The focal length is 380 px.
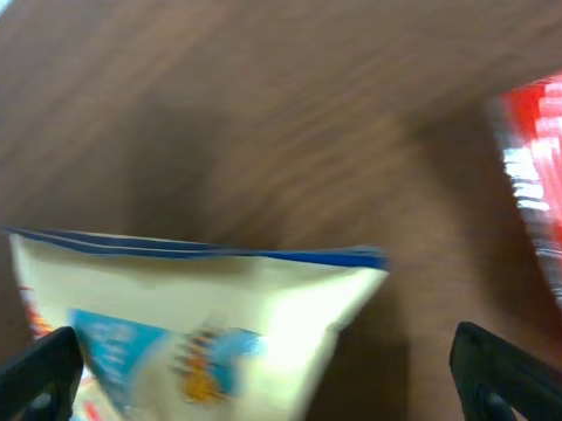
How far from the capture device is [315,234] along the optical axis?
0.457 feet

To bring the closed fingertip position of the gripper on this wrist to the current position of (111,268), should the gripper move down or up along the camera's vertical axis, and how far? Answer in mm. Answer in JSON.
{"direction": "up", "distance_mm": 18}

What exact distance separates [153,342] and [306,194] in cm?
7.7

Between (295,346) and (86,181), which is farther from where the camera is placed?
(86,181)

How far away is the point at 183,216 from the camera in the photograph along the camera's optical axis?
0.166 m

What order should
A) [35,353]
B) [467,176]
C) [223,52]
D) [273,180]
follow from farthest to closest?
[223,52] > [273,180] > [467,176] > [35,353]

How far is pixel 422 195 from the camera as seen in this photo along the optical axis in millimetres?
126

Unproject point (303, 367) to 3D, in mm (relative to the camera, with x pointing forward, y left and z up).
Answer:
(85, -5, -35)

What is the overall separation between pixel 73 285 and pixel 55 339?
0.024 metres

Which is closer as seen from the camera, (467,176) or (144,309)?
(144,309)

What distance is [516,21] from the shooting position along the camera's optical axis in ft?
0.404

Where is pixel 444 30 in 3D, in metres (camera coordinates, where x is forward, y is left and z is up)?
(0.132, -0.056, 0.062)

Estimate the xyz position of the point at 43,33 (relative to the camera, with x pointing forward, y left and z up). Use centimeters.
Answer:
(23.4, 15.0, 11.2)

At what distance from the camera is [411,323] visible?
12.1 cm

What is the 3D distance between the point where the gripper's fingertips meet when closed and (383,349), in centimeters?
4.8

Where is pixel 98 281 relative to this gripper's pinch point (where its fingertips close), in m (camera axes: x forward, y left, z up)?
(0.007, 0.046, 0.014)

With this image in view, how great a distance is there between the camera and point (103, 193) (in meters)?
0.189

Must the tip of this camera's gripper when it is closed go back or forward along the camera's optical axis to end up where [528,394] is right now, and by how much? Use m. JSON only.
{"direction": "back", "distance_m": 0.025}

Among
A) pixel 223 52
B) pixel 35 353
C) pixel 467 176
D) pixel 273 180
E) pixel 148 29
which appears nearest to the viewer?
pixel 35 353

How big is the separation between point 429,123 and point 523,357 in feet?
0.261

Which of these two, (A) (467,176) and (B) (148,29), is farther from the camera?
(B) (148,29)

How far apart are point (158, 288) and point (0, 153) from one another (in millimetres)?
210

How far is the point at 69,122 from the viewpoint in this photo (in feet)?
0.686

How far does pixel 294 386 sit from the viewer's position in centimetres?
8.4

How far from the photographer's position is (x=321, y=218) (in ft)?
0.457

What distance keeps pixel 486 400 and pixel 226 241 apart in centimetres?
10.2

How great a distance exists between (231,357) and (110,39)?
7.68 inches
